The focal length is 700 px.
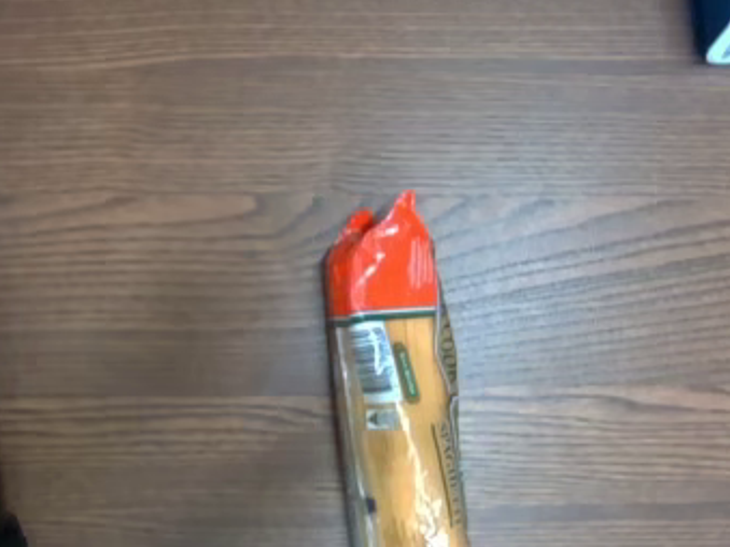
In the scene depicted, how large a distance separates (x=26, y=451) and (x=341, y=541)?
194mm

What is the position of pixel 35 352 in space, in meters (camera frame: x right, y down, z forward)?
(-0.196, 0.047, 0.420)

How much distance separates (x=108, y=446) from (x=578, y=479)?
0.285 m

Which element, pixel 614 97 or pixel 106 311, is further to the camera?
pixel 614 97

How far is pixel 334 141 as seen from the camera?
442 millimetres

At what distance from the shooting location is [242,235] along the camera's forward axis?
1.421 feet

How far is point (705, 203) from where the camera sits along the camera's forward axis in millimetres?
447

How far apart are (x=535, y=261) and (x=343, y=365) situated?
14.2 cm

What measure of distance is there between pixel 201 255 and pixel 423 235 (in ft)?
0.459

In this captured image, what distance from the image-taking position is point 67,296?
1.394 ft

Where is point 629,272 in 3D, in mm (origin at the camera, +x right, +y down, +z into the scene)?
(169, -1, 440)

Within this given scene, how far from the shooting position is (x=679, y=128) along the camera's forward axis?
452 mm

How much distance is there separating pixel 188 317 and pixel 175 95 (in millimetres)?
138

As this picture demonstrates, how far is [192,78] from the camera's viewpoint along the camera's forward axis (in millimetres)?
443

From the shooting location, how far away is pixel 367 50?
0.450 m

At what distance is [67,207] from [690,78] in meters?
0.404

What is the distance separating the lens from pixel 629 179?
1.466ft

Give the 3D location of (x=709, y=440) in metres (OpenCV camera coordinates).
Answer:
(0.218, 0.106, 0.430)

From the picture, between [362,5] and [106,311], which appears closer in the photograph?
[106,311]

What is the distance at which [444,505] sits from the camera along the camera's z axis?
1.222ft
